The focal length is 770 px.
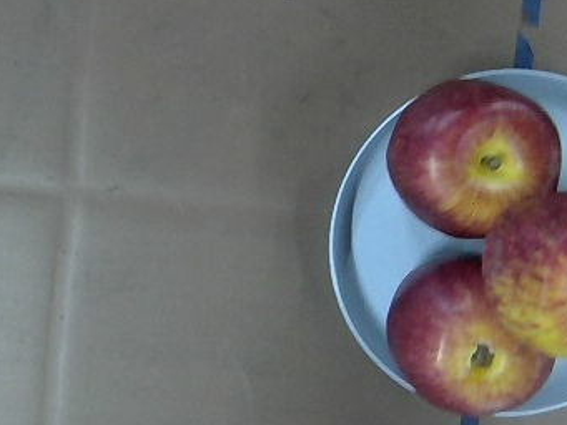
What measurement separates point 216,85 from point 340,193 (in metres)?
0.090

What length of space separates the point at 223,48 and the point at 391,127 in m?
0.100

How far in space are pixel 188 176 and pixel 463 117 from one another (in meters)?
0.152

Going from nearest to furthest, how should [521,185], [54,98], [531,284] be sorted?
[531,284], [521,185], [54,98]

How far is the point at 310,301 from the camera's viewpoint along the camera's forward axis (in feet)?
1.426

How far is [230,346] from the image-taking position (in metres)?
0.436

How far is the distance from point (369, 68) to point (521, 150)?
3.93 inches

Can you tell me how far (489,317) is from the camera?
14.49 inches

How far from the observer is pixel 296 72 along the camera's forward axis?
41.9 cm

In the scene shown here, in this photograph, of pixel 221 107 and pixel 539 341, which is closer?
pixel 539 341

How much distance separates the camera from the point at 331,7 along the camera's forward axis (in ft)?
1.365

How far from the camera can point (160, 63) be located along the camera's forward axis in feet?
1.365

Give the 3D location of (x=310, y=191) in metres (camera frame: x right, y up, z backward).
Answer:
(0.014, 0.012, -0.427)

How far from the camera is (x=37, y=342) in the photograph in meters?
0.431

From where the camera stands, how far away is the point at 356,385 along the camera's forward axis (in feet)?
1.448

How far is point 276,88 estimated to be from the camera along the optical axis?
42.0 cm

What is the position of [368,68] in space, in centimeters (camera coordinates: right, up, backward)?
(4.6, 7.8, -42.1)

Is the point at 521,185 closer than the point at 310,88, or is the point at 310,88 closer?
the point at 521,185

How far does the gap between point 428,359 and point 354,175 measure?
0.337 ft

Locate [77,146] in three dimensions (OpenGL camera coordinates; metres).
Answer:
(-0.115, 0.037, -0.419)

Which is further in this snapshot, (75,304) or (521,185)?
(75,304)

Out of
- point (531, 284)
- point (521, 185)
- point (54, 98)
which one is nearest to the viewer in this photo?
point (531, 284)

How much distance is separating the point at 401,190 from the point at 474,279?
0.055 m
